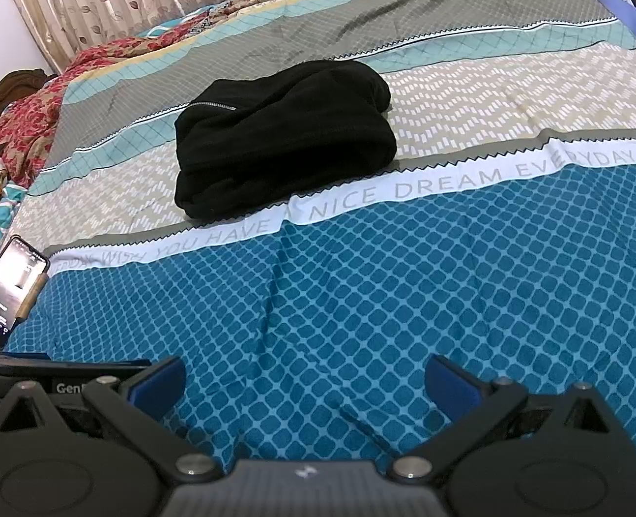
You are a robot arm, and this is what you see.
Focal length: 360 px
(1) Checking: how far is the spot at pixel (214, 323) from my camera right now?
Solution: About 25.8 centimeters.
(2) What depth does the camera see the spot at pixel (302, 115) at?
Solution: About 30.3 centimeters.
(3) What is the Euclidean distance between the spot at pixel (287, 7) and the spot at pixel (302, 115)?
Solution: About 59.6 centimeters.
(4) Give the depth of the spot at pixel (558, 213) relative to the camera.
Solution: About 21.4 centimeters.
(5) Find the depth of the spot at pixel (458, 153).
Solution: About 30.4 centimeters.
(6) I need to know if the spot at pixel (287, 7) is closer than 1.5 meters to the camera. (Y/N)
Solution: Y.
